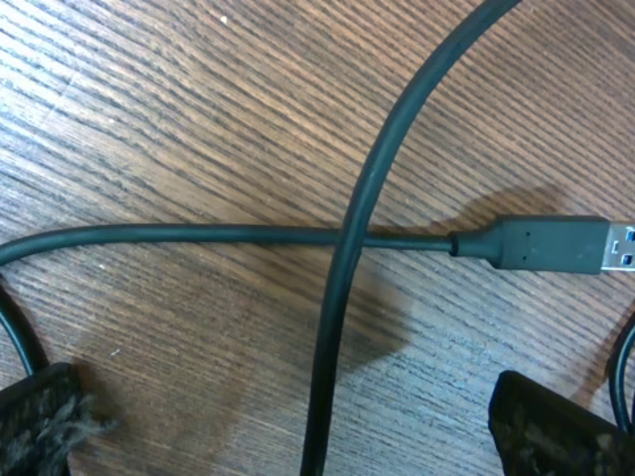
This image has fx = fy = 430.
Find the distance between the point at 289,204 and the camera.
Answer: Approximately 0.103 meters
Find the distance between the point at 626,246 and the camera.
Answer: Approximately 0.111 meters
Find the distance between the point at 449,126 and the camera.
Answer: Approximately 0.111 meters
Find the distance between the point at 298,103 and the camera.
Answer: Approximately 0.100 meters
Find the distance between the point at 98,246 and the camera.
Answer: Approximately 0.093 meters
